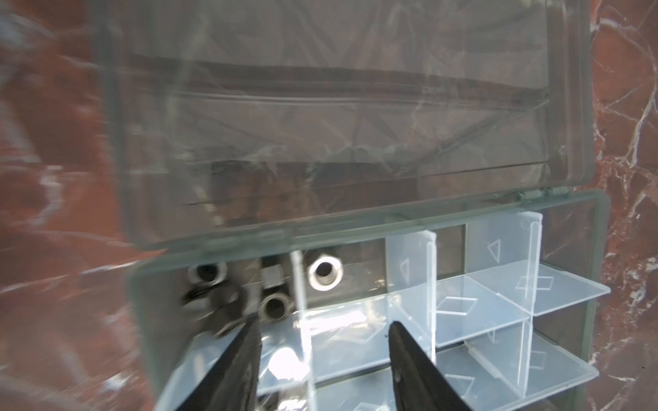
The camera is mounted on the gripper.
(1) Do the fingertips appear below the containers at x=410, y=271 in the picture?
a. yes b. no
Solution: a.
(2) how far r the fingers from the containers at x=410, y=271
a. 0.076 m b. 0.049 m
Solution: a.
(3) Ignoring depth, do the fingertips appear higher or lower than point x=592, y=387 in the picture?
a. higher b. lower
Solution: a.
